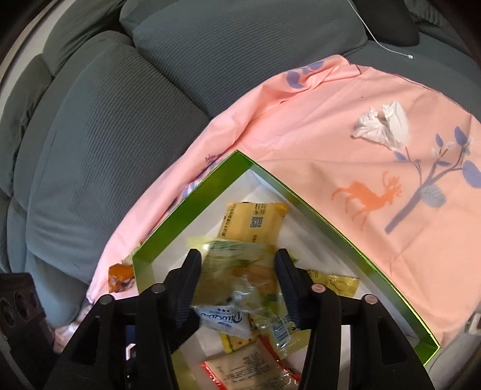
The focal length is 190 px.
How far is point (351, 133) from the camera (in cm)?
21.6
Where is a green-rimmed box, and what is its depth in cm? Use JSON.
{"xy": [319, 247], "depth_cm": 18.1}
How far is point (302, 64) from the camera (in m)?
0.324
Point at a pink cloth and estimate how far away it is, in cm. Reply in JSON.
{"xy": [303, 102], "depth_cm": 30.4}
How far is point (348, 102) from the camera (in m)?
0.242
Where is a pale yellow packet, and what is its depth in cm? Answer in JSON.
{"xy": [249, 222], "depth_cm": 19.8}
